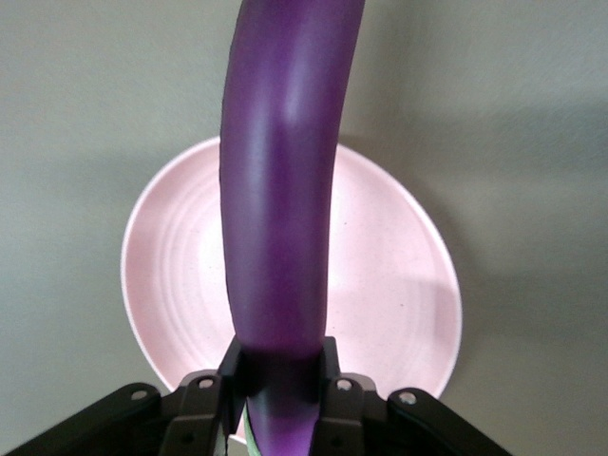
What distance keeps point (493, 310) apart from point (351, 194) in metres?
0.102

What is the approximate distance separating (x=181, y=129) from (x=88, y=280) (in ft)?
0.466

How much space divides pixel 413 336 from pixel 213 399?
0.428 feet

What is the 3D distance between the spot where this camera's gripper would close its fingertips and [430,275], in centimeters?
8.7

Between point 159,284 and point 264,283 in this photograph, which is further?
point 159,284

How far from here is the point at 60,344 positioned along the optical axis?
0.300 meters

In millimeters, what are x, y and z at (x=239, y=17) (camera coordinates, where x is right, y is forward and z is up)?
(-19, 104, 61)

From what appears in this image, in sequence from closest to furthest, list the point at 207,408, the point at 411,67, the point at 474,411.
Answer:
the point at 207,408, the point at 411,67, the point at 474,411

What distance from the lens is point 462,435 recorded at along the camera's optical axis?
94 mm

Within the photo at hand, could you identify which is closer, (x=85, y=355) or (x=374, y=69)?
(x=374, y=69)

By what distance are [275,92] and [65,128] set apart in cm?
21.1

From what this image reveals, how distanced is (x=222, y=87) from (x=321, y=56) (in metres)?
0.126

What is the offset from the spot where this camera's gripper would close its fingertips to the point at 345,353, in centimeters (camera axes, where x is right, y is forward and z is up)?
(3.4, 5.8, -1.1)

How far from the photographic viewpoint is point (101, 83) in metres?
0.226

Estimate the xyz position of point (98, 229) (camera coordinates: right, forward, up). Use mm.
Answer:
(-147, 258, 2)

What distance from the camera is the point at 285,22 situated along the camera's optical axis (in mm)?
94

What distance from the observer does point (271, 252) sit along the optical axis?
0.116 m

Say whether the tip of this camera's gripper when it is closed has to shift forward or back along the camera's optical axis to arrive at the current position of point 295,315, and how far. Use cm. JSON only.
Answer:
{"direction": "back", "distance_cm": 3.9}

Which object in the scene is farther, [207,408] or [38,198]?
[38,198]

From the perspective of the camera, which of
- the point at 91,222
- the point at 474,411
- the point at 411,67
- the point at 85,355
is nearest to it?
the point at 411,67

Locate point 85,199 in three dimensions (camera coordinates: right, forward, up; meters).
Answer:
(-0.153, 0.253, 0.023)

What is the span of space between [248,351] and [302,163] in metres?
0.074

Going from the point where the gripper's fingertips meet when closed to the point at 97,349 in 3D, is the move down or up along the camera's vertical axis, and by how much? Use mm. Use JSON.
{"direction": "down", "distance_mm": 31}

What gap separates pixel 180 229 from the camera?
223mm

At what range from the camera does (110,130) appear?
233 millimetres

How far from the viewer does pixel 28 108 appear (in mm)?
245

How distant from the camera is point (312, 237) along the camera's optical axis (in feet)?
0.385
